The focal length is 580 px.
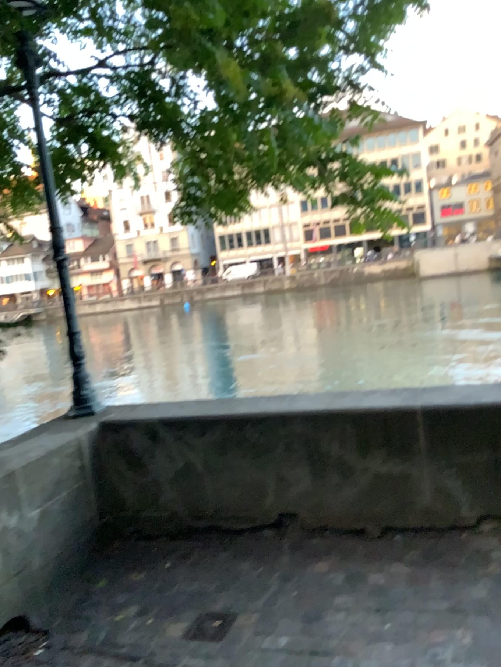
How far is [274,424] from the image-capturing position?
336cm

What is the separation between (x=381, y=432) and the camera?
10.4 feet

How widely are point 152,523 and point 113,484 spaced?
34 centimetres

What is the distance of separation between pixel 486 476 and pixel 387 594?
833mm

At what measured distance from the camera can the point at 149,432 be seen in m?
3.62

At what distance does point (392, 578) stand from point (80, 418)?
2056 millimetres

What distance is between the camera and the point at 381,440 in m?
3.17

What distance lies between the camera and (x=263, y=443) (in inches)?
134

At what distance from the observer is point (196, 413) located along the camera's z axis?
3.59 meters

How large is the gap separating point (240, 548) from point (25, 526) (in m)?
1.17

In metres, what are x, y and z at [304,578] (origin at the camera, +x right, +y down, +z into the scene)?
(0.27, 1.21, 2.90)

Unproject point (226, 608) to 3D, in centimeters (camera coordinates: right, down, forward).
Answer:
(-11, 130, 276)

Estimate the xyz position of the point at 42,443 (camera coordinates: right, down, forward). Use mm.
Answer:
(-1125, 595, 3148)

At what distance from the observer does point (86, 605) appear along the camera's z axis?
303cm

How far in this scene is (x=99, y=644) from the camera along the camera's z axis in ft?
8.77

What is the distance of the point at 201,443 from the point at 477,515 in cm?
158

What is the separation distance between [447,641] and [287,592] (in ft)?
2.58

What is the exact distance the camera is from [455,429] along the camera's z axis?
303 centimetres
